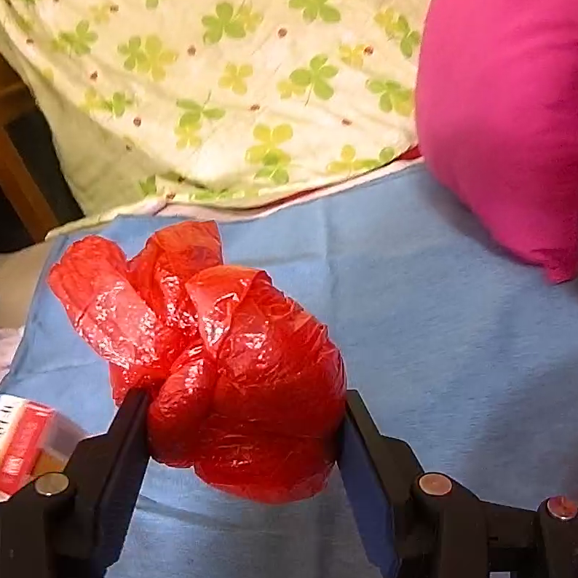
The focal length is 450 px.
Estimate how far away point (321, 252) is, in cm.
53.2
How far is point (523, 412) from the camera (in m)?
0.251
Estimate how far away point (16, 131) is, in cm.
98.6
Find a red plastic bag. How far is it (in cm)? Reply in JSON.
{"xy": [239, 369], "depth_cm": 9.1}
